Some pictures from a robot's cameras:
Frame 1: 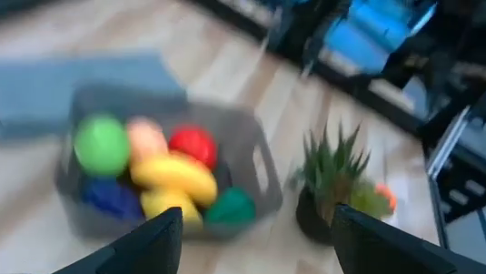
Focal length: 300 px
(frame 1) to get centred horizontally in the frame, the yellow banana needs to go right.
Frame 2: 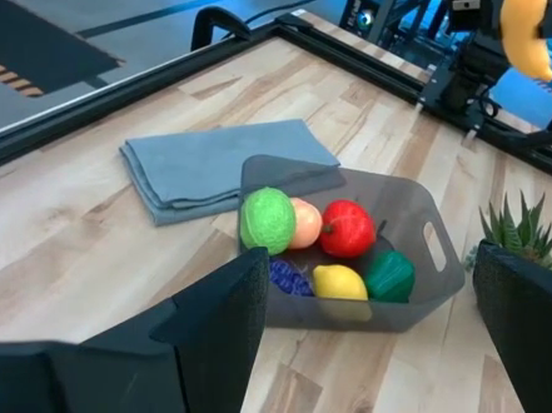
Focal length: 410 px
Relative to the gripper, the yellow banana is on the right.
